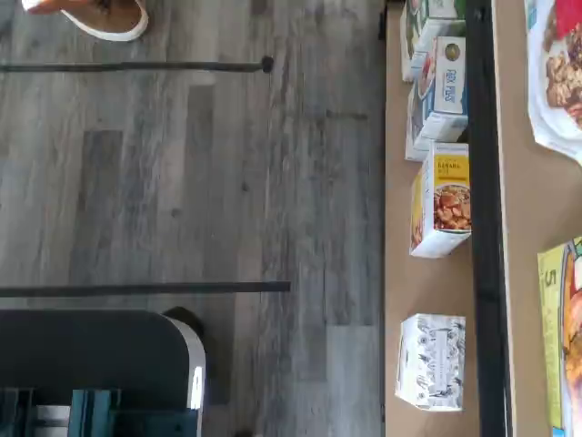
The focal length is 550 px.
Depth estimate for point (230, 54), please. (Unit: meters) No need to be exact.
1.14 meters, roughly.

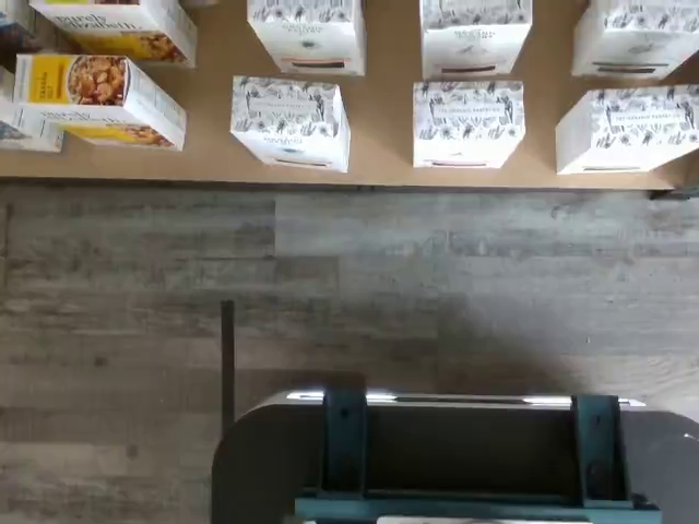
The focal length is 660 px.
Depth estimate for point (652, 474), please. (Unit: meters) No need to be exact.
0.63 meters, roughly.

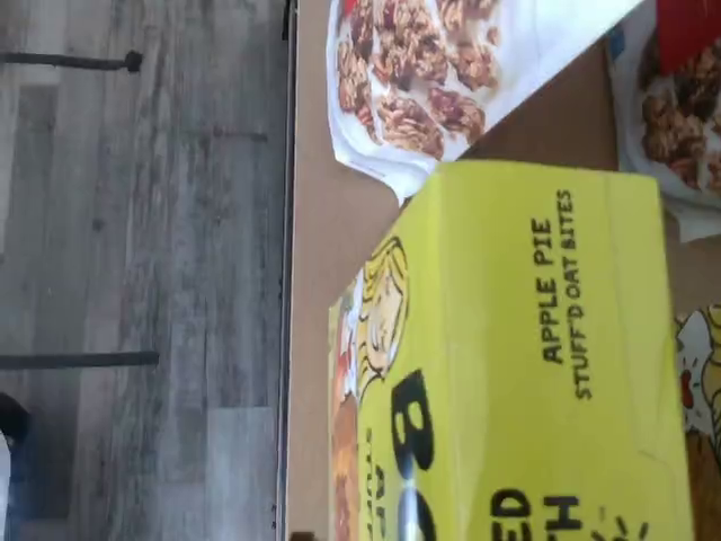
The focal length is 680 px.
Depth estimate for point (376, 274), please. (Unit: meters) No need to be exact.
0.18 meters, roughly.

